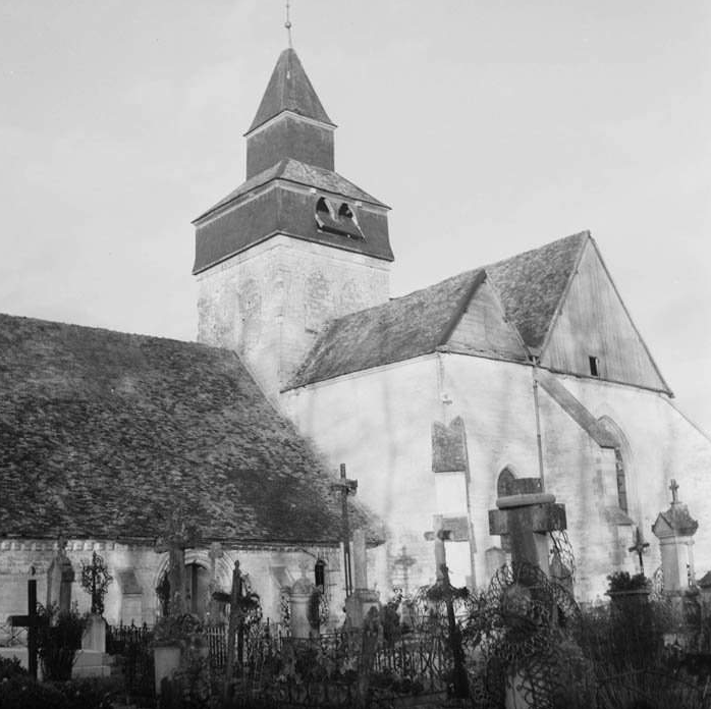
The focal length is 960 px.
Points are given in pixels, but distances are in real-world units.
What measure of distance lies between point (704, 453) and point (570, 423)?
663cm

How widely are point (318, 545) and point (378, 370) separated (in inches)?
205

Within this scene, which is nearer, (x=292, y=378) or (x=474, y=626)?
(x=474, y=626)

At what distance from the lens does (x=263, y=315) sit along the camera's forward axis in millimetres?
29888

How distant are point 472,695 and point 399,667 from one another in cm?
286

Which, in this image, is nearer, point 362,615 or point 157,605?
point 362,615

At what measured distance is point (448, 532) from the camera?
19.0m

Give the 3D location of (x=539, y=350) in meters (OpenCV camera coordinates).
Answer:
(5.02, -0.10, 26.22)

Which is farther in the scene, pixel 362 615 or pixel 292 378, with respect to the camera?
pixel 292 378

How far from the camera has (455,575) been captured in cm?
2222

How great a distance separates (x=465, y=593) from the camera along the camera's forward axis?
56.8ft

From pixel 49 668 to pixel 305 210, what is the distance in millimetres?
19369

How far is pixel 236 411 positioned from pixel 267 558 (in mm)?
6208

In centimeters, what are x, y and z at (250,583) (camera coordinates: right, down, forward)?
(-233, 505, 2122)

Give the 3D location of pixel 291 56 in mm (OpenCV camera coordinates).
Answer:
(-2251, -10532, 33842)

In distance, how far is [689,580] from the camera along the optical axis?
19655 millimetres

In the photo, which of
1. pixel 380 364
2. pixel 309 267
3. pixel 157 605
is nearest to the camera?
pixel 157 605

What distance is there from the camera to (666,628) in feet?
48.1

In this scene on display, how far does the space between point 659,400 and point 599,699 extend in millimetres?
21128

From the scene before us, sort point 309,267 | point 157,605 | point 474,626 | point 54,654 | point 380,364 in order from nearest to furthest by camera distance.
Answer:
1. point 474,626
2. point 54,654
3. point 157,605
4. point 380,364
5. point 309,267

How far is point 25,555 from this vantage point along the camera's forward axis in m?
18.9

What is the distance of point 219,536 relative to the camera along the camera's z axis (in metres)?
21.0

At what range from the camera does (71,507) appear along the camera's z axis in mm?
19993
